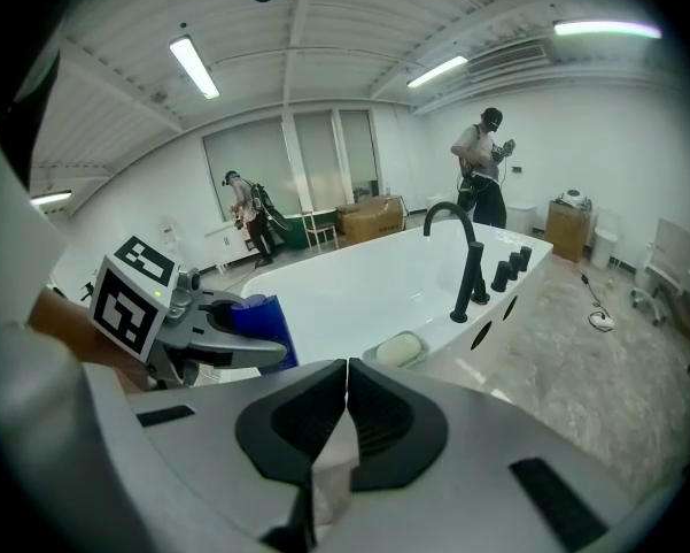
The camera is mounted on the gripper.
I want to know how far the spot at pixel (478, 261) is from the black faucet @ (468, 282).
1. 0.052 m 2. 0.104 m 3. 0.209 m 4. 0.422 m
1
closest to cam between the blue bottle @ (264, 323) and the black faucet @ (468, 282)?
1. the blue bottle 2. the black faucet
1
Can you tell if the spot at pixel (434, 238) is closer to the camera than the spot at pixel (419, 214)?
1. Yes 2. No
1
Camera distance of the spot at pixel (346, 342)?
1. 1.695 m 2. 0.971 m 3. 2.958 m
2
How far off is the spot at pixel (470, 302) from whoever took this picture?
1. 0.223 m 2. 0.402 m
2
Please compare the spot at pixel (488, 196) and the spot at pixel (478, 261) and say which is nearer to the camera.
1. the spot at pixel (488, 196) 2. the spot at pixel (478, 261)
2
How far off is the spot at pixel (351, 192) from whoever took this picture?
1. 7.286 m 2. 3.641 m 3. 1.819 m 4. 14.584 m
2
